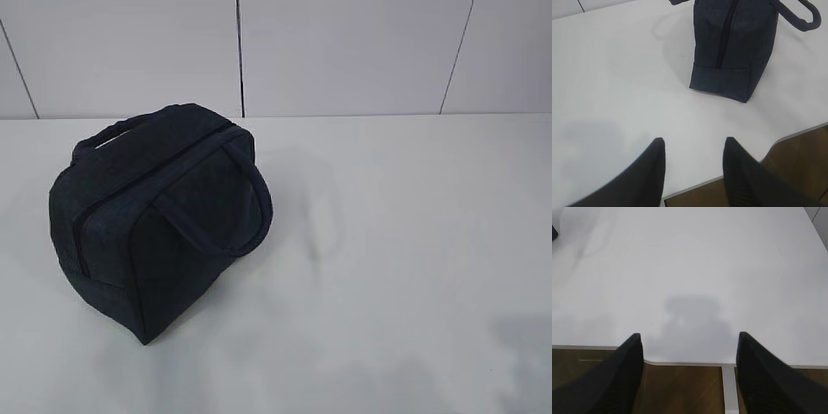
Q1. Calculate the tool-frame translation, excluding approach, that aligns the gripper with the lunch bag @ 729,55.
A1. That's 6.3 cm to the right and 0.8 cm up.

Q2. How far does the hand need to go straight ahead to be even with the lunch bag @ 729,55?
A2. Estimated 26.3 cm.

